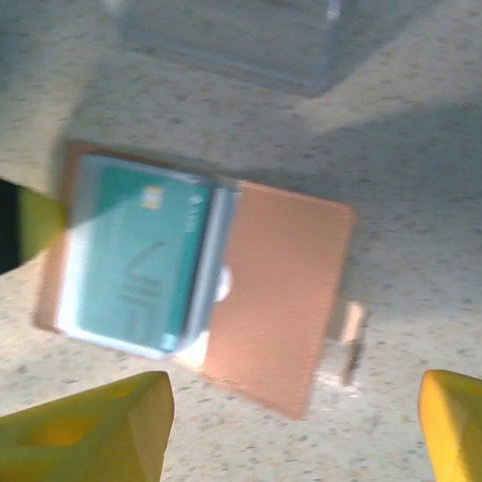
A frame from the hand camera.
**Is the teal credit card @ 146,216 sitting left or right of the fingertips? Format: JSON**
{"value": "left"}

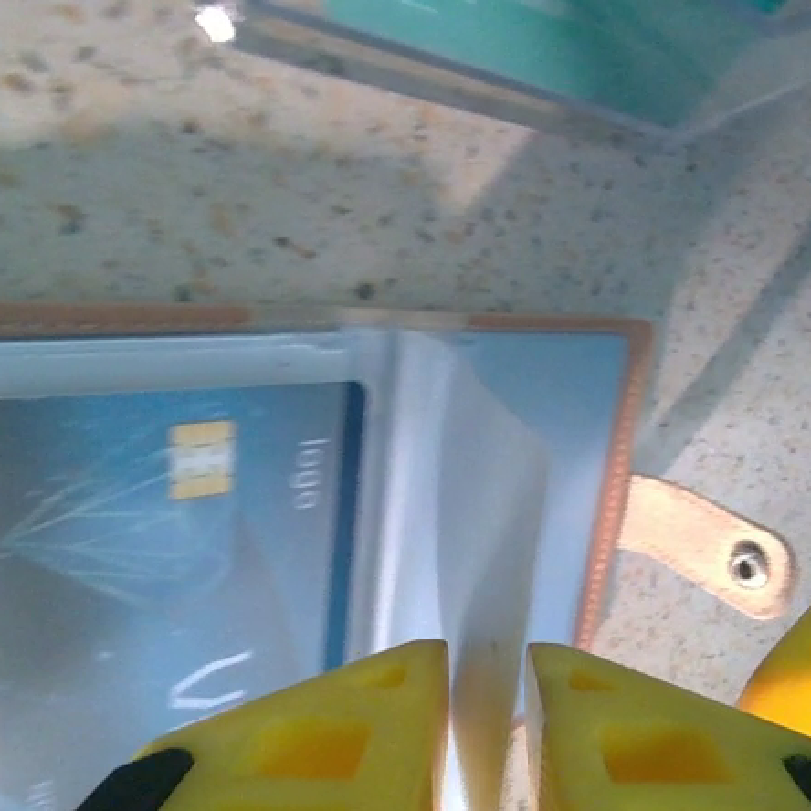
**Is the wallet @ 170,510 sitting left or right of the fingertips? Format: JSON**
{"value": "left"}

